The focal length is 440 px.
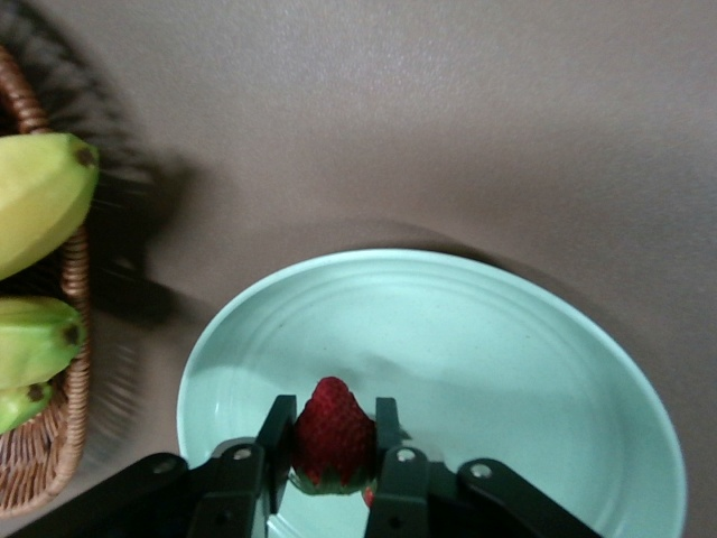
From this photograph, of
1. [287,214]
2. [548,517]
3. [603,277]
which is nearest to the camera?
[548,517]

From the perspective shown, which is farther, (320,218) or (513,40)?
(320,218)

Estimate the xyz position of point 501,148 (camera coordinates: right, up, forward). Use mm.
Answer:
(48, 43, 148)

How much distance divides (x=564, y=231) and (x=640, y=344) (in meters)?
0.05

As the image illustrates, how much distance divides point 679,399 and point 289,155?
6.84 inches

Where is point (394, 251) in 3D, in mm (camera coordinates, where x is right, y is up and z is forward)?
(11, 7, 143)

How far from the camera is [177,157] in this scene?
0.582ft

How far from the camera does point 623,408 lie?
15.1cm

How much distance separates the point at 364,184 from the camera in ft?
0.53

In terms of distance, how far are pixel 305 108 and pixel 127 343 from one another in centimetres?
14.9

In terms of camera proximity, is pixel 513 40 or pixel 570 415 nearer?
pixel 513 40

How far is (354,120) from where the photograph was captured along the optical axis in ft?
0.51

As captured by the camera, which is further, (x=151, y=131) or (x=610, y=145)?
(x=151, y=131)

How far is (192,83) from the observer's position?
0.17 meters

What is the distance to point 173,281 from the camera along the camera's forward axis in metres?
0.20

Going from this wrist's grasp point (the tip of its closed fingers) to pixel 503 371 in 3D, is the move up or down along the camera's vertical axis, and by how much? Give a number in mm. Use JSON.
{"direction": "up", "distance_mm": 24}

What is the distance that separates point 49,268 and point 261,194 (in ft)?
0.28

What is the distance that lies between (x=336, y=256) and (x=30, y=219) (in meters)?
0.09

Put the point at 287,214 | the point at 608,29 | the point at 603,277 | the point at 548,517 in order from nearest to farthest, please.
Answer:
the point at 548,517
the point at 608,29
the point at 603,277
the point at 287,214

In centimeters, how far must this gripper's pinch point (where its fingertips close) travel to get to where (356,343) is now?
3.8

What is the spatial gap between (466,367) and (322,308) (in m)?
0.06

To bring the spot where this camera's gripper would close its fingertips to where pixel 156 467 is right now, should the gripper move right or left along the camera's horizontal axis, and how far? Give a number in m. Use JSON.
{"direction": "left", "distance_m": 0.041}

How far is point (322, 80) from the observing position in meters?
0.15

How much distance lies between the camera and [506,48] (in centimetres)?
13.8

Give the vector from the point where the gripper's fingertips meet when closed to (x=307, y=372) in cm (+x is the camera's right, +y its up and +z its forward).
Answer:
(-1.4, 1.9, 2.8)

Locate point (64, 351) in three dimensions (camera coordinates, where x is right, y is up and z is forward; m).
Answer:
(-0.107, -0.028, 0.154)

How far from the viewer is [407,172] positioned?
158 mm
